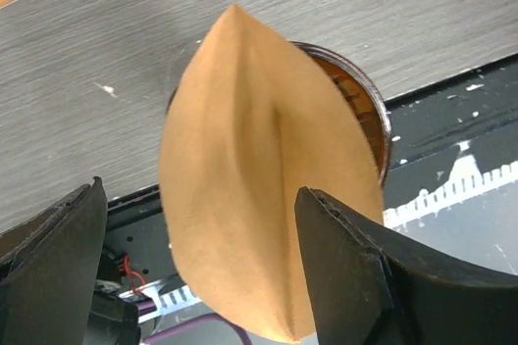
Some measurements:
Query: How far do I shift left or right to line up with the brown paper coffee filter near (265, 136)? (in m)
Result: right 0.023
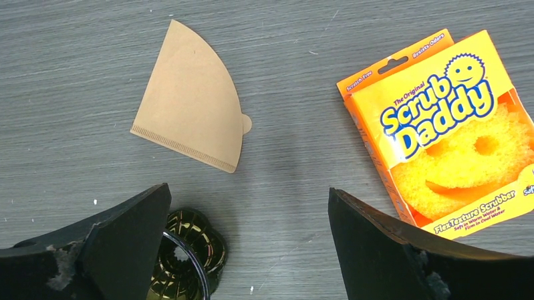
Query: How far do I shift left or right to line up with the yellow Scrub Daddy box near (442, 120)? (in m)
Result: right 0.144
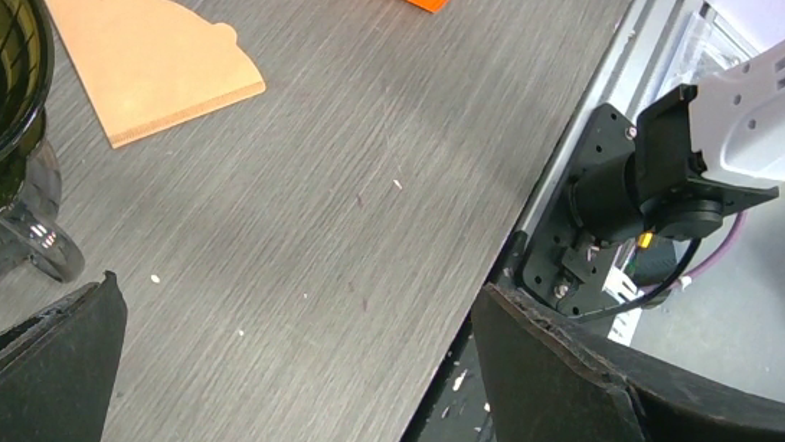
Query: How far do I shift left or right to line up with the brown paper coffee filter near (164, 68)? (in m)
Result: left 0.096
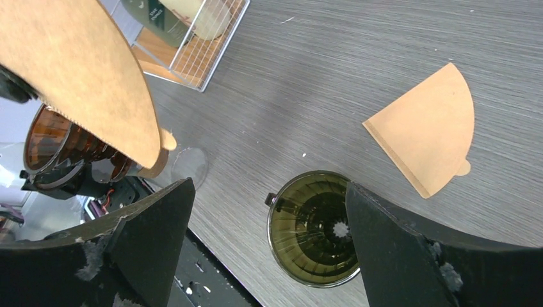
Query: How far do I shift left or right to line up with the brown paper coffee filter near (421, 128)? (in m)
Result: right 0.171
